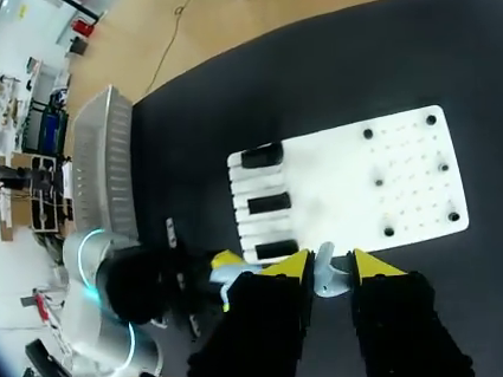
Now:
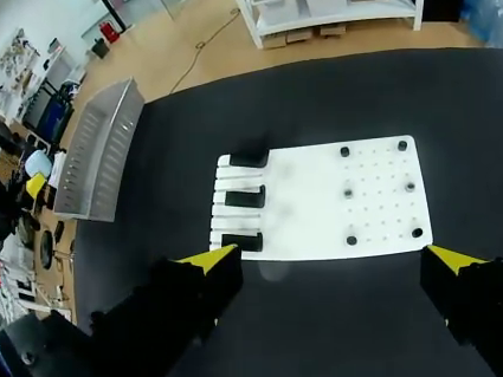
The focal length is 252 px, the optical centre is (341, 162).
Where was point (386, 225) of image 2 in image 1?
[422, 211]
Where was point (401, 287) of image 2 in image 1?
[440, 268]
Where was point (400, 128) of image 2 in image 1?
[422, 96]
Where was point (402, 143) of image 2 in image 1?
[431, 117]
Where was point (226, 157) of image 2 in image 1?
[237, 156]
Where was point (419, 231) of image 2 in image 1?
[455, 215]
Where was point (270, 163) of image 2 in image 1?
[287, 156]
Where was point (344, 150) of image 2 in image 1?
[368, 132]
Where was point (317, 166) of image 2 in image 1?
[340, 153]
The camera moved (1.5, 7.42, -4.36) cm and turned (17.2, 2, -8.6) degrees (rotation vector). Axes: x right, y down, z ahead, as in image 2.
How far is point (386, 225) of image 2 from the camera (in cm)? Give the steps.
In image 1: (422, 211)
Lens distortion: small
Corrected for the turn = (422, 211) rotated by (-17.2, -2, 8.6) degrees = (406, 309)
Shift in y = 309 - 225 = 84 px
Pixels from centre = 309 - 162 = 147 px
Depth = (focal length * move down - pixels from centre * move ahead) / shift = (252 * 7.42 - 147 * (-4.36)) / 84 = (1869.84 - (-640.92)) / 84 = 2510.76 / 84 = 29.9 cm
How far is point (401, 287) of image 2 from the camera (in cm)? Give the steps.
In image 1: (440, 268)
Lens distortion: too large to triangulate
Depth by eye ~ 26.9 cm
